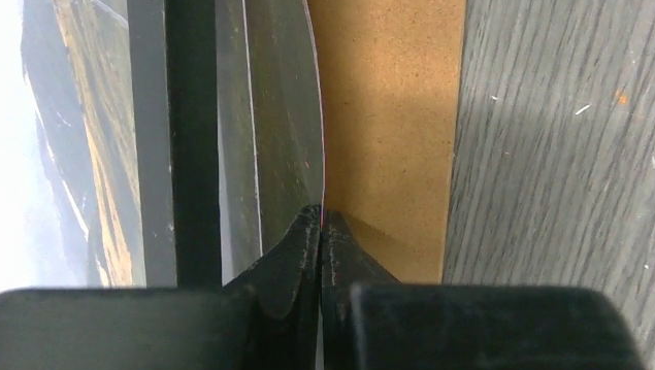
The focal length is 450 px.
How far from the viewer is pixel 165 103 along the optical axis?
0.120 m

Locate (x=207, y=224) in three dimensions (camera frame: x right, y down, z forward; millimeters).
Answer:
(-37, 12, 139)

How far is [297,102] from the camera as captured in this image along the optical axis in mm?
145

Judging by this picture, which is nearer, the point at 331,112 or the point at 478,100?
the point at 478,100

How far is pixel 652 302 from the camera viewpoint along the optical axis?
0.110 metres

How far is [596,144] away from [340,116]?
0.234 feet

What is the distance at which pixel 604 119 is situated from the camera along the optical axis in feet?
0.347

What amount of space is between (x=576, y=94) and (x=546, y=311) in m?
0.092

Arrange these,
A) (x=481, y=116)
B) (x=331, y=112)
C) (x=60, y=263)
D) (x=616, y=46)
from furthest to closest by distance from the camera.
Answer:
(x=60, y=263) → (x=331, y=112) → (x=481, y=116) → (x=616, y=46)

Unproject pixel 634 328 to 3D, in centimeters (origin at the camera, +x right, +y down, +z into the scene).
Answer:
(7.8, 3.6, 11.3)

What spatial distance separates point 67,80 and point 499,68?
21.3 cm

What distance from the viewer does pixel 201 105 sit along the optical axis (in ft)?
0.421

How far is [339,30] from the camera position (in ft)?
0.444

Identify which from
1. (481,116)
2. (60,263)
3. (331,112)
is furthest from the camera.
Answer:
(60,263)

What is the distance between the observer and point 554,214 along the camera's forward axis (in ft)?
0.384

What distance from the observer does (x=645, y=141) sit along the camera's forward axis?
102 mm

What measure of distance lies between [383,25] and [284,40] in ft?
0.108

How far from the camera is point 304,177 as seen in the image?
0.493ft

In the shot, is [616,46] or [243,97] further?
[243,97]

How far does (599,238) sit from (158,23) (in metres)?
0.127

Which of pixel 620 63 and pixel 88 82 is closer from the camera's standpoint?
pixel 620 63

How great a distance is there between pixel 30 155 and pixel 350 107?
0.229m

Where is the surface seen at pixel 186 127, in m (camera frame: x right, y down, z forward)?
(-0.040, -0.016, 0.125)
